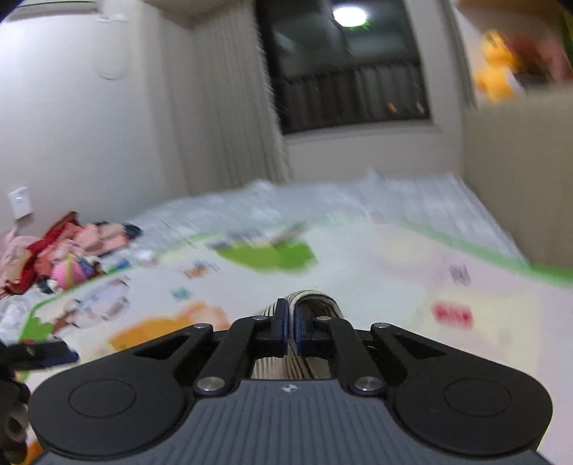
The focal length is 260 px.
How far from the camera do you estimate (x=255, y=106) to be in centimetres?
198.2

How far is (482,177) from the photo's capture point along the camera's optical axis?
70.2 cm

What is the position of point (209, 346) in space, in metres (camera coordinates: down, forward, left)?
(0.035, 0.083, 0.027)

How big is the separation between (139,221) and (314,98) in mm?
1643

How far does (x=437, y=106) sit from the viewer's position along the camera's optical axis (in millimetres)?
1497

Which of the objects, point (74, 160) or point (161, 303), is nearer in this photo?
point (161, 303)

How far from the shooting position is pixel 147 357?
6.7 cm

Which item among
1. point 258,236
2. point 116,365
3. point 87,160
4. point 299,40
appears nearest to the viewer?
point 116,365

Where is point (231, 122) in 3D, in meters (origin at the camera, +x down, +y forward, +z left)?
(-1.047, 2.108, 0.496)

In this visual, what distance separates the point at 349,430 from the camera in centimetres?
4.2

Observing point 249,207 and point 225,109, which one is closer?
point 249,207

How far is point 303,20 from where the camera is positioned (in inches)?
66.01

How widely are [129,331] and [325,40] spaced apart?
230.9cm

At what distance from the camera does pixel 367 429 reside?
0.135 feet

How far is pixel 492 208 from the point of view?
602mm

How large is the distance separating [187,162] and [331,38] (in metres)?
1.582

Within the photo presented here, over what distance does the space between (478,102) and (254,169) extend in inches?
70.42

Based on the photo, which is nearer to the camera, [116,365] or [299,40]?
[116,365]

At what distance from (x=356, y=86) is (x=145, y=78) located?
1646mm

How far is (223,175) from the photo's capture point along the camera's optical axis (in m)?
2.336

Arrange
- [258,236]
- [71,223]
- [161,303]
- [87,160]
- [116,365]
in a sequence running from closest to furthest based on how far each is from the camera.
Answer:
1. [116,365]
2. [161,303]
3. [258,236]
4. [71,223]
5. [87,160]

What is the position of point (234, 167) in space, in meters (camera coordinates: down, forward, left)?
(-0.676, 2.270, 0.486)

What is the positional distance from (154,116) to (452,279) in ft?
6.859
